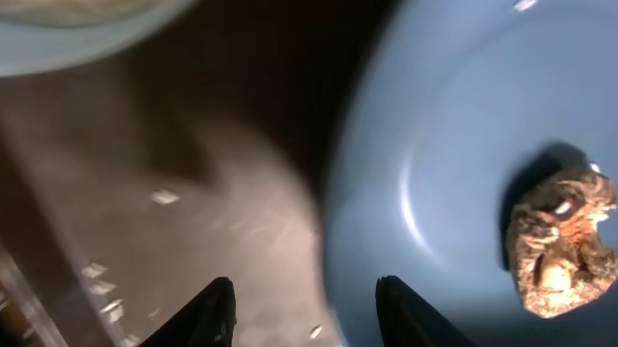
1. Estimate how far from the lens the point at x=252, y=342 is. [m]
about 0.151 meters
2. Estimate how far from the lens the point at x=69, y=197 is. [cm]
about 11.5 centimeters
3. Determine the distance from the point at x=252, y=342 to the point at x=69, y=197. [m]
about 0.098 meters
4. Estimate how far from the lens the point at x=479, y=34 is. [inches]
about 4.5 inches
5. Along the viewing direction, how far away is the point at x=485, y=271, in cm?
about 14.9 centimeters
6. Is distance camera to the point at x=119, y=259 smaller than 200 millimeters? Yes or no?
yes
